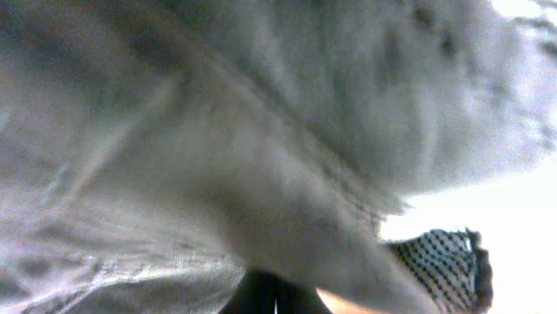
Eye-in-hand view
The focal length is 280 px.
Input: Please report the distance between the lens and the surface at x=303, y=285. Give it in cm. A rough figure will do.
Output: 7 cm
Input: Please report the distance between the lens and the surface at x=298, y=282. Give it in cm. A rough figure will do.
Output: 7 cm
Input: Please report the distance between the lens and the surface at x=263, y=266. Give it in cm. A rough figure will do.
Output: 8 cm
